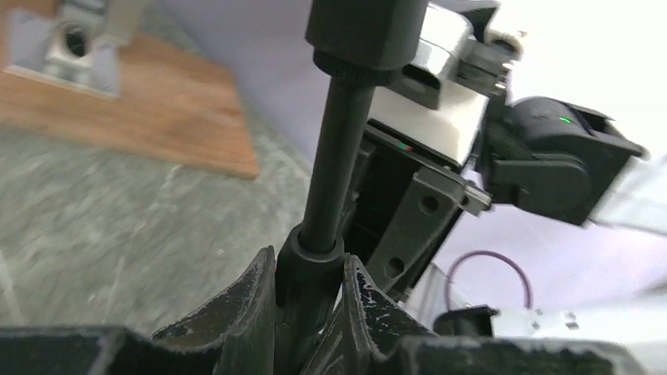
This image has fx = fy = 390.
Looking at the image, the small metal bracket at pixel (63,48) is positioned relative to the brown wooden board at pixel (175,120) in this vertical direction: up.
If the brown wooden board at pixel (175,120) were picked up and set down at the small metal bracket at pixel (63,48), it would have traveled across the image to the left.
